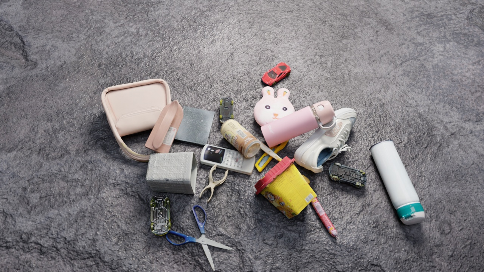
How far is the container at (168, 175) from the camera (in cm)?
89.7
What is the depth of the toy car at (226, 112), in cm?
103.3
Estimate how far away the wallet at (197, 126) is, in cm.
101.4
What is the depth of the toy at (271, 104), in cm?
104.1
